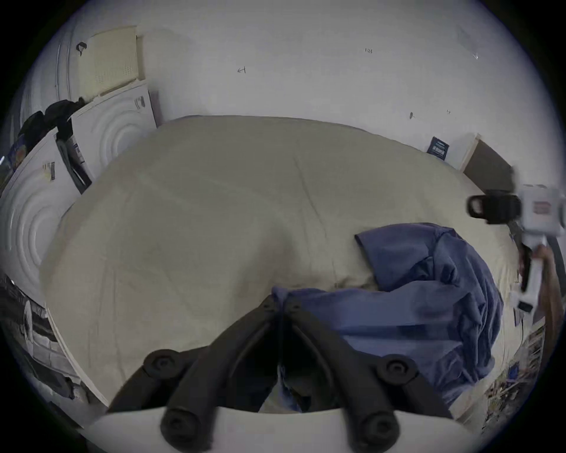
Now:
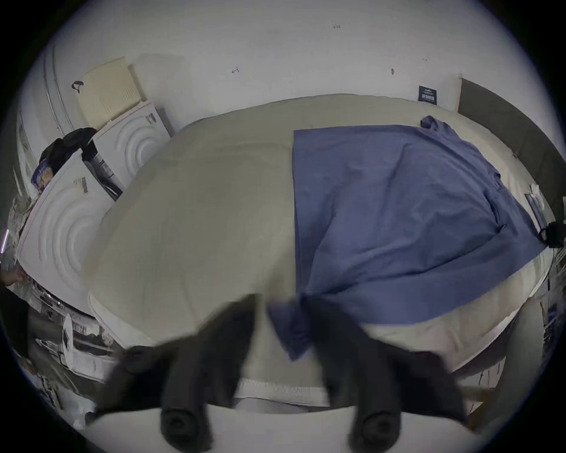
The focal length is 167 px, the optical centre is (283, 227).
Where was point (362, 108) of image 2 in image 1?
[369, 156]
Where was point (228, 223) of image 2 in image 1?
[163, 319]
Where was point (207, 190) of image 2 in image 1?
[149, 250]
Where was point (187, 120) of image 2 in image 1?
[178, 112]
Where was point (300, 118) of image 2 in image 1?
[292, 155]
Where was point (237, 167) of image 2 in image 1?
[189, 224]
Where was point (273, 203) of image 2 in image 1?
[215, 313]
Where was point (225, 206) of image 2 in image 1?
[162, 290]
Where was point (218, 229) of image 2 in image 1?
[152, 321]
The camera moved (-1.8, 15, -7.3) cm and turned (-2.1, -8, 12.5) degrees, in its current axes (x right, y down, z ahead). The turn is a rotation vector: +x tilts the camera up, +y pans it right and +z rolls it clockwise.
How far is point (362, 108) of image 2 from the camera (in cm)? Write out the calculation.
Same point in image 1: (369, 156)
Lens distortion: too large to triangulate
Depth ≈ 50.9 cm
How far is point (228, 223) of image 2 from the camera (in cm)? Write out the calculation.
Same point in image 1: (163, 319)
Lens distortion: too large to triangulate
Depth ≈ 25.9 cm
